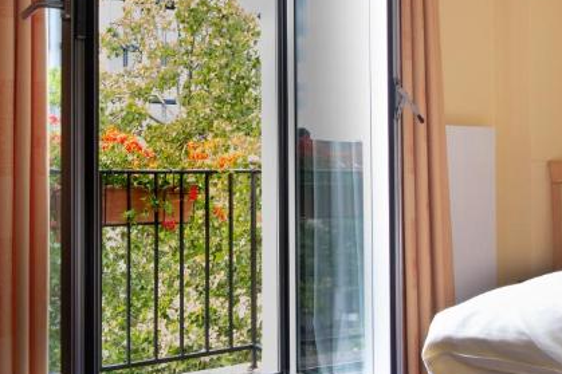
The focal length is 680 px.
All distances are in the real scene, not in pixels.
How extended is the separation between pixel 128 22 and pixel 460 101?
192 centimetres

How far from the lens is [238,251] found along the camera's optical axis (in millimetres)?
3928

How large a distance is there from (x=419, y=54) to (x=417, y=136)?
0.32 m

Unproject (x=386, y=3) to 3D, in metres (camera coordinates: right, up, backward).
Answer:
(0.35, 0.62, -2.30)

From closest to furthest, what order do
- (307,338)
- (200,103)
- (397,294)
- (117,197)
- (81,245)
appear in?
(81,245) → (397,294) → (307,338) → (117,197) → (200,103)

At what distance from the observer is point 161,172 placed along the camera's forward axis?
3494 mm

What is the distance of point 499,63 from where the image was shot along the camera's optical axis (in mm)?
3218

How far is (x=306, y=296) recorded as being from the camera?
9.15 feet

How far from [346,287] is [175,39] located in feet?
6.60

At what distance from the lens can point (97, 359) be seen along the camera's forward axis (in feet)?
5.50

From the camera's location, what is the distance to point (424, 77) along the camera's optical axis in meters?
2.71

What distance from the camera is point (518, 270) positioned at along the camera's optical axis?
10.5 ft

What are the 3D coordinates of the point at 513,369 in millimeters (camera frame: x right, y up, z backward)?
(422, -335, -1315)

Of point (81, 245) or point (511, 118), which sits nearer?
point (81, 245)

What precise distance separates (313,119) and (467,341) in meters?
1.51

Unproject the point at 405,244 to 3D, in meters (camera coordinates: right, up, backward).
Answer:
(0.45, -0.21, -2.60)

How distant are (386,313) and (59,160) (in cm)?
126

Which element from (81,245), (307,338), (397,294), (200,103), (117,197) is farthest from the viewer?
(200,103)

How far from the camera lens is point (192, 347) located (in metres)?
3.75

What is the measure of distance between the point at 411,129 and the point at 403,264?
0.52 metres

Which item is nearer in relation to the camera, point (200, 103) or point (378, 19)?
point (378, 19)

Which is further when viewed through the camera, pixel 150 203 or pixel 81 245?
pixel 150 203

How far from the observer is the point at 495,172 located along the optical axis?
10.4 ft
